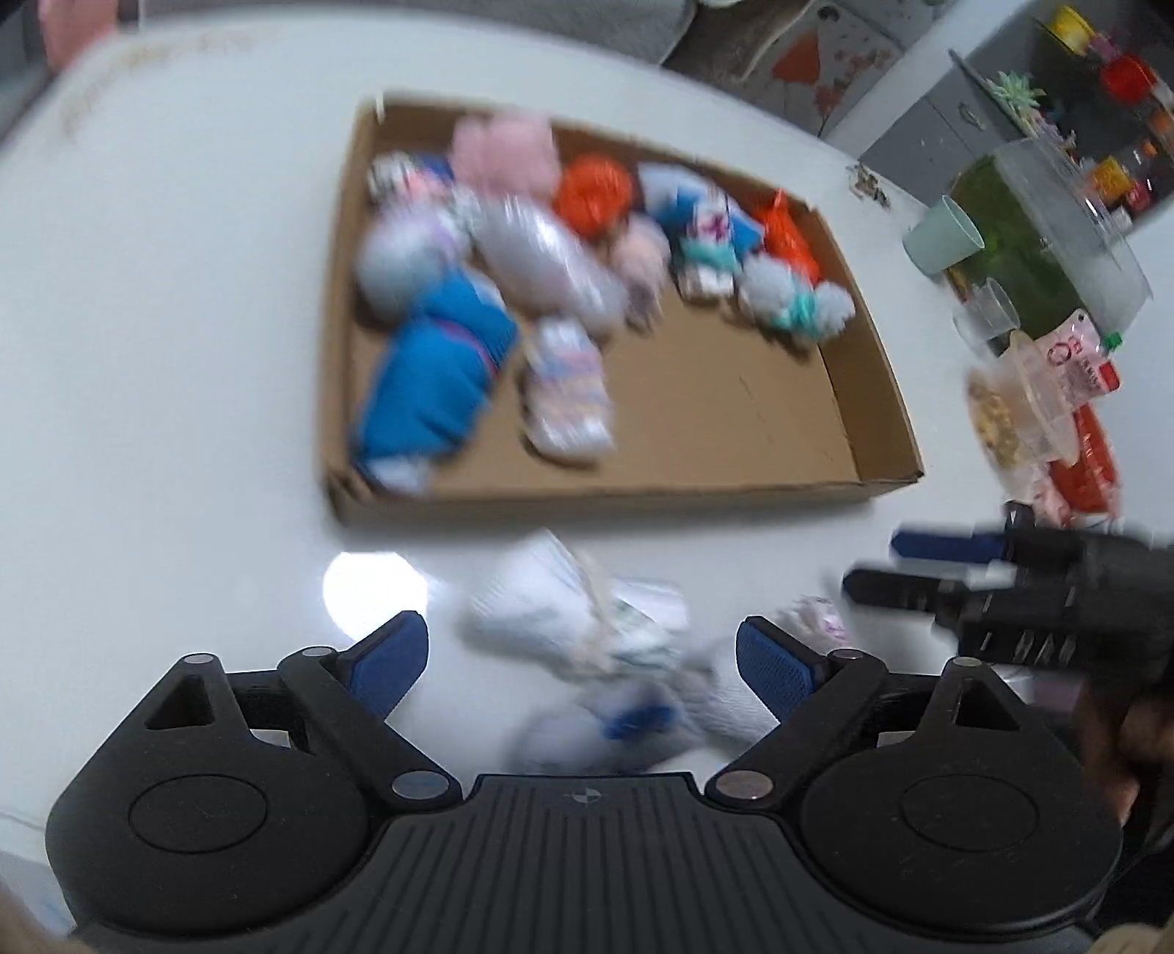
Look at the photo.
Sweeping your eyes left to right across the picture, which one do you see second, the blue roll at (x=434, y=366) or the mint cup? the mint cup
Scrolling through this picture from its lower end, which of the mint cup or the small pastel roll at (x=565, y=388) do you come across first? the small pastel roll
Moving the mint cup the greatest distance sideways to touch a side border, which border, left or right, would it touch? left
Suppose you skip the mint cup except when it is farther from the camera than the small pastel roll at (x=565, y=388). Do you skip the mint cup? no
